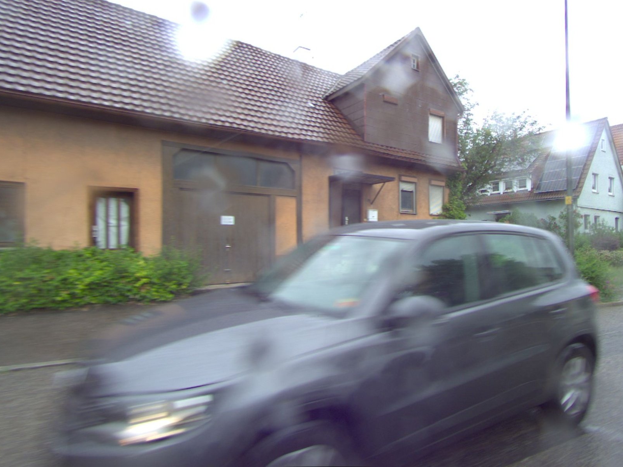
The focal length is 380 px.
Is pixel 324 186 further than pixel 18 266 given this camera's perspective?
Yes

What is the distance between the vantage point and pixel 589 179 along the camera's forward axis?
2217 centimetres

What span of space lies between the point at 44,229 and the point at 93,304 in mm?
2248

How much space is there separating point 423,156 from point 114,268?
35.3 ft

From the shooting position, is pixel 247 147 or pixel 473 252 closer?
pixel 473 252

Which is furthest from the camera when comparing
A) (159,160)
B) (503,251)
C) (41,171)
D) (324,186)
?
(324,186)

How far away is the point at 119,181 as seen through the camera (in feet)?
29.4

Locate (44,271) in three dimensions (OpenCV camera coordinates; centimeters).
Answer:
(-468, 65, 702)

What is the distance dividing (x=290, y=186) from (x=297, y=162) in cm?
80

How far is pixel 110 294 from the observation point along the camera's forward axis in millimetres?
7447

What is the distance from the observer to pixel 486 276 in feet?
9.83

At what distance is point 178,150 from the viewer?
970cm

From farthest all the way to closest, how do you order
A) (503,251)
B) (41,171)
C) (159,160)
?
1. (159,160)
2. (41,171)
3. (503,251)

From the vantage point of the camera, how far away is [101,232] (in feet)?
29.5

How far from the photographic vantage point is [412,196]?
46.1ft

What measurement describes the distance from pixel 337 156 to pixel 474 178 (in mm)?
8243

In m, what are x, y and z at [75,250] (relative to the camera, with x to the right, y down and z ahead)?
(-4.85, 0.34, 8.19)

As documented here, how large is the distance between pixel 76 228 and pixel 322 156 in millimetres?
6746

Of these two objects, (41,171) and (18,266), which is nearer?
(18,266)

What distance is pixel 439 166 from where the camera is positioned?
47.2ft

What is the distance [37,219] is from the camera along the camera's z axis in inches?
321

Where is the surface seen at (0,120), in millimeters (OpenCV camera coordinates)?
(-6099, -2133, 7900)

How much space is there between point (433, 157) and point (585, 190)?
13.5 meters
